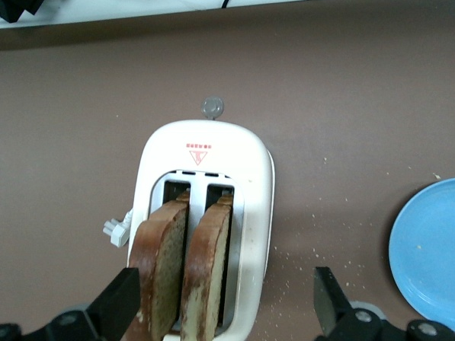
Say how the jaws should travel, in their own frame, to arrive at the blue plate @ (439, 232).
27.1 cm to the right, then 5.4 cm down, then 22.8 cm forward
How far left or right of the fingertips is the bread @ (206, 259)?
1.7 cm to the left
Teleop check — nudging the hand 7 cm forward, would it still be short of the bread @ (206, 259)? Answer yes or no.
no
